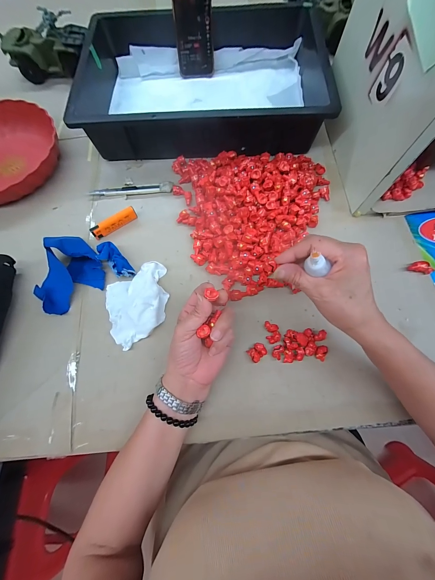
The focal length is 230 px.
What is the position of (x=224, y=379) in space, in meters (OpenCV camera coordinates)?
(0.010, 0.127, 0.327)

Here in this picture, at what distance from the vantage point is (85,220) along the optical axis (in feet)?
1.36

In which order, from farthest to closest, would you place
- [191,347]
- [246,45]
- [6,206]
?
[246,45]
[6,206]
[191,347]

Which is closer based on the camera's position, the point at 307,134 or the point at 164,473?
the point at 164,473

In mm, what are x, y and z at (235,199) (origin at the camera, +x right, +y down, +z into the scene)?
(30, -154, 393)

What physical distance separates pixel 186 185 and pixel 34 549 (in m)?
0.86

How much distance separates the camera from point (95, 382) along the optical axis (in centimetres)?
33.2

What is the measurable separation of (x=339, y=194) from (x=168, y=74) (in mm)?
477

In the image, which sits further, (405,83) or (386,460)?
(386,460)

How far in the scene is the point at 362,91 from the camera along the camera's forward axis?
36.1 centimetres

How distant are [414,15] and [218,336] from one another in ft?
1.39

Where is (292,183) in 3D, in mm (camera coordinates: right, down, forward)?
(129, -184, 399)

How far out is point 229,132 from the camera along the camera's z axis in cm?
41.8

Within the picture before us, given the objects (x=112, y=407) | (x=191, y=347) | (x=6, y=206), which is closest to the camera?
(x=191, y=347)

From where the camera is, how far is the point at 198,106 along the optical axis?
487 mm

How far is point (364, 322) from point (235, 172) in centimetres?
31.7

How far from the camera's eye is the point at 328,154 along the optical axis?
45.7 cm

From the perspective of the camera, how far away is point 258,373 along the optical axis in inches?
12.89

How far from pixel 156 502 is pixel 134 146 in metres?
0.54

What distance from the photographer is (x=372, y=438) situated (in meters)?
0.91

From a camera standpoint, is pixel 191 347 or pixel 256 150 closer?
pixel 191 347

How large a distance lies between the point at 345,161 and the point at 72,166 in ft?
1.76

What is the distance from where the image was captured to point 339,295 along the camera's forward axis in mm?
225
